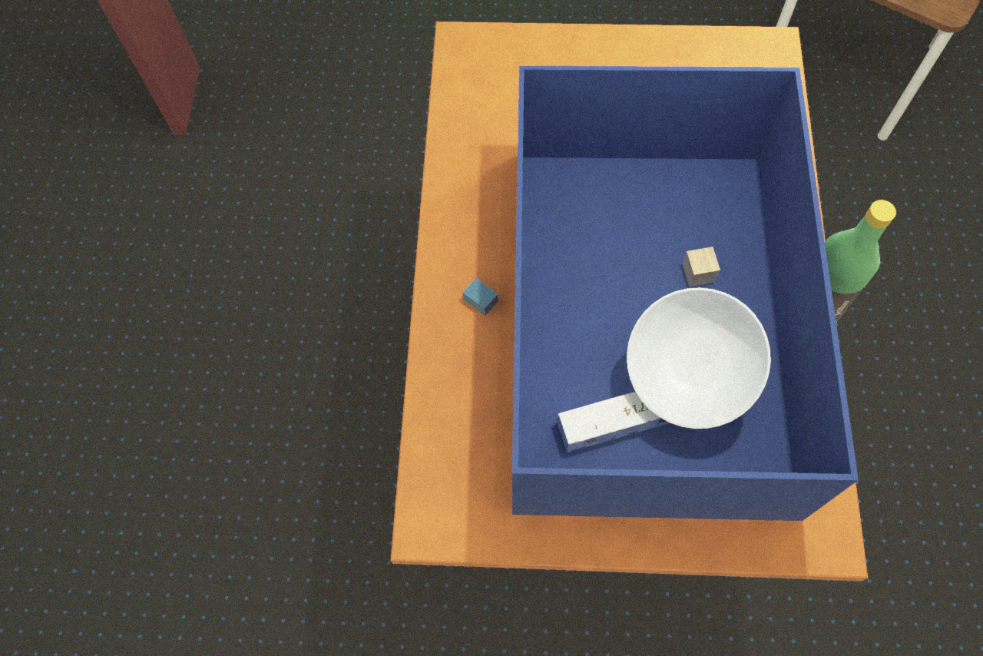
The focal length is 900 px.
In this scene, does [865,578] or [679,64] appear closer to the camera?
[865,578]

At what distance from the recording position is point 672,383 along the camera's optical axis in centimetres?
128.0

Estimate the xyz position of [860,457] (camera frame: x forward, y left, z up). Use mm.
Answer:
(2196, -897, -315)

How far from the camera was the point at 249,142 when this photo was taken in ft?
8.580

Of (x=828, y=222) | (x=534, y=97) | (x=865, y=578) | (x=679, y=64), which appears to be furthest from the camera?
(x=828, y=222)

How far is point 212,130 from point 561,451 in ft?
5.887

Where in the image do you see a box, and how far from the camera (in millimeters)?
[606,421], 1263 millimeters

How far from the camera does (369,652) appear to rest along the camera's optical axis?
80.20 inches

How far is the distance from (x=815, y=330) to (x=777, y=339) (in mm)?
174

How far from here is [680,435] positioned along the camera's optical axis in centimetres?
129.4

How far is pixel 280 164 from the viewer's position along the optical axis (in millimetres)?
2582

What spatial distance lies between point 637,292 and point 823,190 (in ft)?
4.457

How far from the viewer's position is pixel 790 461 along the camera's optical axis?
1275 millimetres

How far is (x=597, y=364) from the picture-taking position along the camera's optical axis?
4.402ft

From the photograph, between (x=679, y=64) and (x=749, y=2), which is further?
(x=749, y=2)

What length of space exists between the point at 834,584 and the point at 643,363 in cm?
112.6

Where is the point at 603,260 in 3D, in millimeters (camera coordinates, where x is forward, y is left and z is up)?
(1412, -175, 105)

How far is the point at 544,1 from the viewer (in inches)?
110.59
